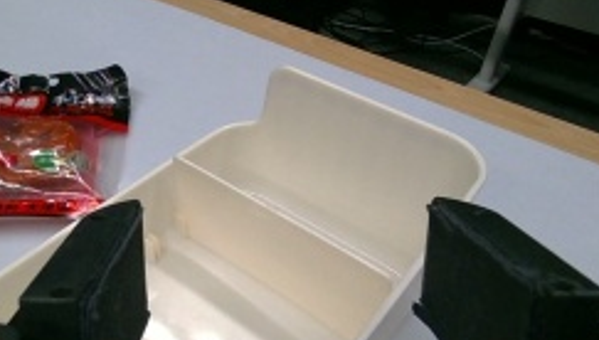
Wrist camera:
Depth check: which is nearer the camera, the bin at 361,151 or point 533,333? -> Point 533,333.
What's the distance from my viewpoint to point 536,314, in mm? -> 70 mm.
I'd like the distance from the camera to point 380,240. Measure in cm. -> 30.0 cm.
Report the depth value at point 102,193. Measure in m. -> 0.322 m.
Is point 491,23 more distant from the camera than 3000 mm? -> No.
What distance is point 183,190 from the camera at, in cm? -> 28.4 cm.
